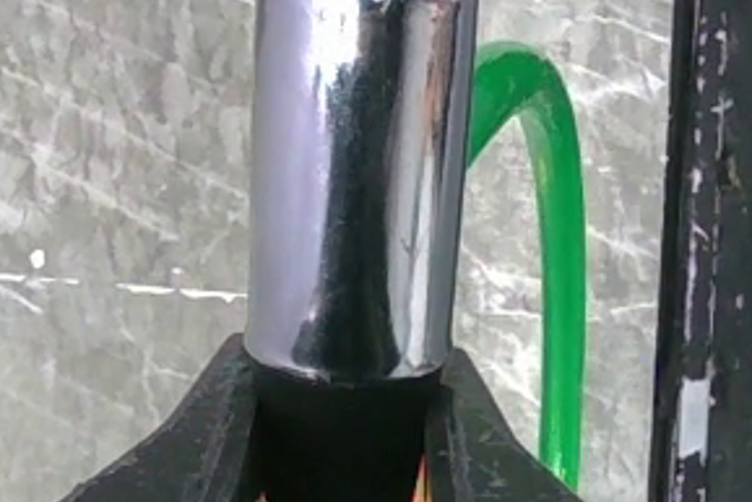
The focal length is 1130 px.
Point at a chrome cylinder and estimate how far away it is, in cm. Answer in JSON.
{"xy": [360, 110], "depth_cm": 10.4}
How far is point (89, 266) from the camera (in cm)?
46.6
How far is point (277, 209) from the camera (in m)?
0.11
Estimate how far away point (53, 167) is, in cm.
47.9
